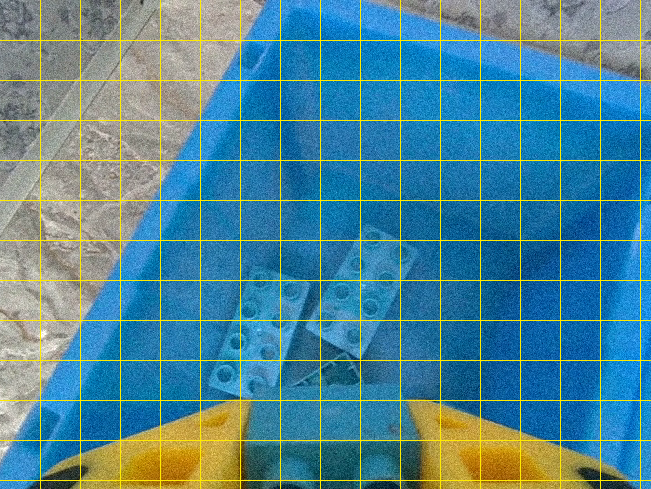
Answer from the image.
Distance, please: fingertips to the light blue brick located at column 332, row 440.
about 22mm
